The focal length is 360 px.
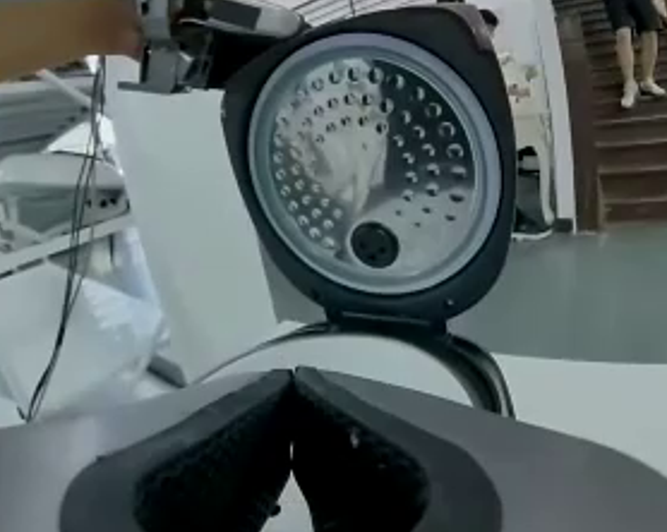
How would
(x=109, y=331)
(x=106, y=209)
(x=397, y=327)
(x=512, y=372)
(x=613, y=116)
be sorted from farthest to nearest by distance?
(x=613, y=116), (x=109, y=331), (x=106, y=209), (x=512, y=372), (x=397, y=327)

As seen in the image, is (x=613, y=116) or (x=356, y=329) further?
(x=613, y=116)

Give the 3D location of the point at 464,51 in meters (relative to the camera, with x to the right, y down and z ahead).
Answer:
(0.089, -0.136, 0.204)

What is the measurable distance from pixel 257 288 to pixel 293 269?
2.296 feet

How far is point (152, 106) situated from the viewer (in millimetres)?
737

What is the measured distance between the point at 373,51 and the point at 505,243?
0.173 m

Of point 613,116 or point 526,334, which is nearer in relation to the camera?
point 526,334

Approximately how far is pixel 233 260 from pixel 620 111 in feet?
10.400

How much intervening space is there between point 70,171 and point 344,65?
92.9cm

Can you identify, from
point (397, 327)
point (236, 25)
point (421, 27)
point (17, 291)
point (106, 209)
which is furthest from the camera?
point (17, 291)

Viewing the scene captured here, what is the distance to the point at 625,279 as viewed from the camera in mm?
1544

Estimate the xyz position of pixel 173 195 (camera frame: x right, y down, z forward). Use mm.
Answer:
(-388, -165, 815)

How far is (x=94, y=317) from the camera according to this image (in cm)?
130.5

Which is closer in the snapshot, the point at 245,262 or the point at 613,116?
the point at 245,262

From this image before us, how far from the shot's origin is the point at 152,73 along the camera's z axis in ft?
0.896

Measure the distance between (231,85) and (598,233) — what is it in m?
2.434

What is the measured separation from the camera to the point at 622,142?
2222 mm

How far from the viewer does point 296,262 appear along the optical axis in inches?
14.86

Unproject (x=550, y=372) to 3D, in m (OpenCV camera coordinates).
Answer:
(0.320, 0.166, 0.507)

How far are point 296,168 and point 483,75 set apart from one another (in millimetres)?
186

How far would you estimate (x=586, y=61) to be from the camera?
1.644 meters

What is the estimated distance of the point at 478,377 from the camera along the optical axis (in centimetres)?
27.1

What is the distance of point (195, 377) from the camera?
105.2 centimetres
